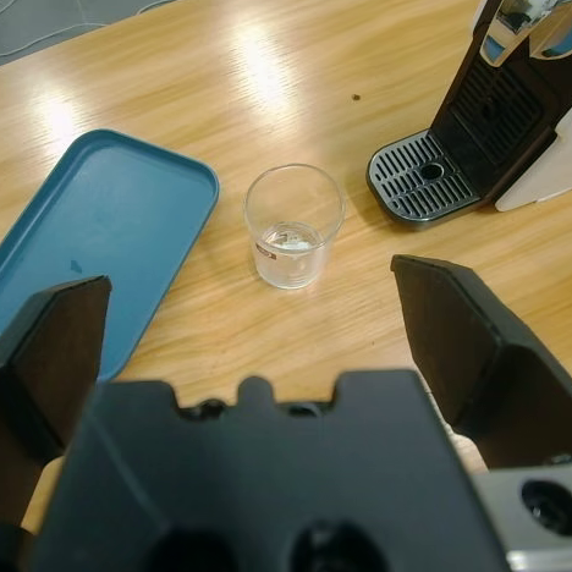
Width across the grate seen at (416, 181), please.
Around 7.3 cm across.
